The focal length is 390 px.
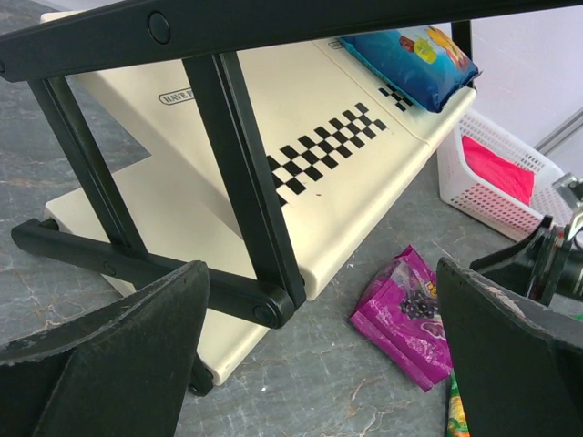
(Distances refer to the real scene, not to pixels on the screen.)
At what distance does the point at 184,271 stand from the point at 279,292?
9.8 centimetres

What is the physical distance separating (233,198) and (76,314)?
0.271 metres

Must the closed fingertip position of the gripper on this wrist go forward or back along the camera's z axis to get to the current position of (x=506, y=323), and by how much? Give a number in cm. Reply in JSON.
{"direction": "back", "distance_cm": 6.1}

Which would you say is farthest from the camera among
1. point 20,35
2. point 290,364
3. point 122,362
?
point 290,364

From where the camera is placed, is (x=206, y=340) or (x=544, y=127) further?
(x=544, y=127)

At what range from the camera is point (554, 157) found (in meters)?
0.947

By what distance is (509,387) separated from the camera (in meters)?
0.087

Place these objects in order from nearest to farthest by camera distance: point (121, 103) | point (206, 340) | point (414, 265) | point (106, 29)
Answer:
1. point (106, 29)
2. point (121, 103)
3. point (206, 340)
4. point (414, 265)

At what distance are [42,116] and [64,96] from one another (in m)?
0.280

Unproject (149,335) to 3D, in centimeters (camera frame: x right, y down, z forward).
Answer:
(-3.5, 2.9, 10.1)

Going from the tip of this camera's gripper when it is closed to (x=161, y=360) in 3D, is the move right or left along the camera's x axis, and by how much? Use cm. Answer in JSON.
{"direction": "left", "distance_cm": 4.6}

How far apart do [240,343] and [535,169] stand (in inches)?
33.00

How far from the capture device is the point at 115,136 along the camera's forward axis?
0.521 meters

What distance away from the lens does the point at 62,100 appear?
10.32 inches

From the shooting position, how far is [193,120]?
0.267m

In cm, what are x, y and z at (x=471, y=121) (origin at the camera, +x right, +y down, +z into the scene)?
(40.6, -21.9, 85.4)

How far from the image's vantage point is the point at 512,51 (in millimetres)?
753

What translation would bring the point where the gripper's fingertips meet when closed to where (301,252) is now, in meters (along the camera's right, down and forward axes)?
(-0.005, 0.002, 0.093)

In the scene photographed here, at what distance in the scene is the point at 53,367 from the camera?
0.220 ft

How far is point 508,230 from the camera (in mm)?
772

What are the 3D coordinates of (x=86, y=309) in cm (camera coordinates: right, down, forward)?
(-19.5, 8.7, 39.1)

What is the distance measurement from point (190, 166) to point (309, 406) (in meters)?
0.306

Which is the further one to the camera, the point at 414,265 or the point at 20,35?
the point at 414,265

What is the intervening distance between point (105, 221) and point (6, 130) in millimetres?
257

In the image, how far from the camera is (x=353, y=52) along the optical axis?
42.9 centimetres

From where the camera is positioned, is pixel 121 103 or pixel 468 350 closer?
pixel 468 350

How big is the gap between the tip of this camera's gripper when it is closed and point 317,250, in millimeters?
100
